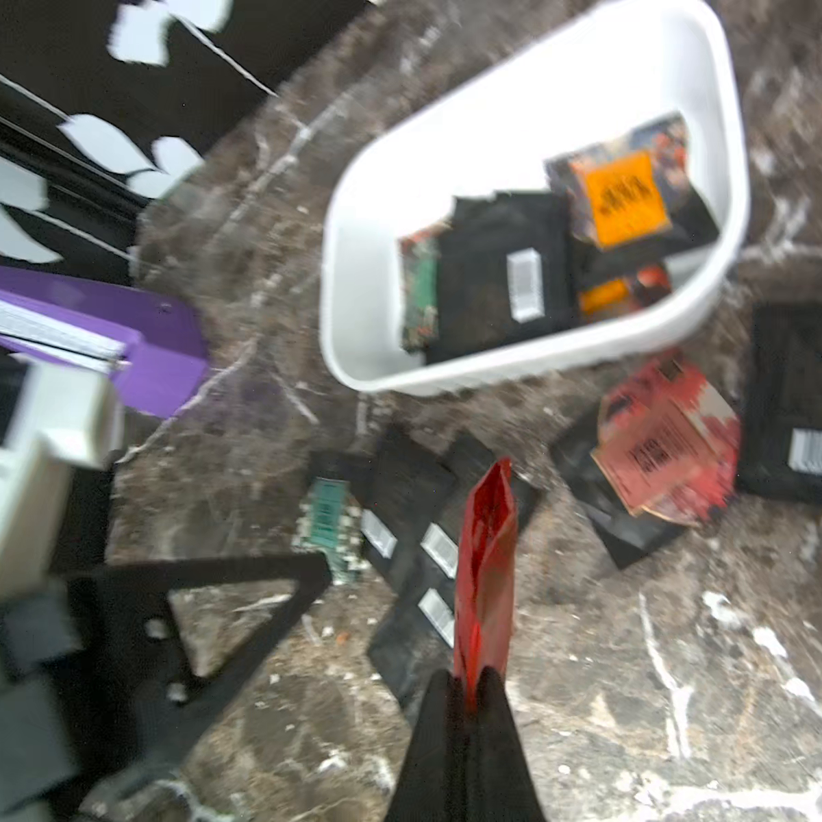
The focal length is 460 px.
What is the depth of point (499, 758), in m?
0.07
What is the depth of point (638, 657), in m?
0.23
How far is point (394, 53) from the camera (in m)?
0.42
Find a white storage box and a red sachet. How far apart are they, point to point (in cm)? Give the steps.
White storage box: at (636, 64), depth ≈ 24.6 cm
Red sachet: at (475, 638), depth ≈ 9.3 cm
Difference in the image plane ≈ 23.8 cm
Depth difference = 24.6 - 9.3 = 15.3 cm
Distance = √(difference in the image plane² + depth difference²) = √(23.8² + 15.3²) = 28.3 cm
